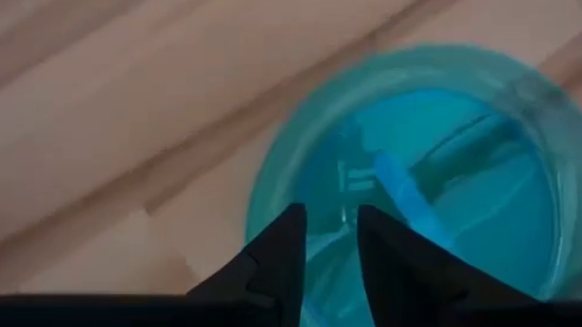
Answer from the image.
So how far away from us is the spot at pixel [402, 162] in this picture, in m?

0.168 meters.

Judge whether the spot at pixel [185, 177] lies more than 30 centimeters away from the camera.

No.

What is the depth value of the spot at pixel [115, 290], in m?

0.163 meters.

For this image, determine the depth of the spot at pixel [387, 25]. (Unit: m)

0.163 meters.

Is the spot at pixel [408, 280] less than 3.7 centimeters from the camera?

No.

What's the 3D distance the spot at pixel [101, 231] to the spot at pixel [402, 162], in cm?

13.1 centimeters.

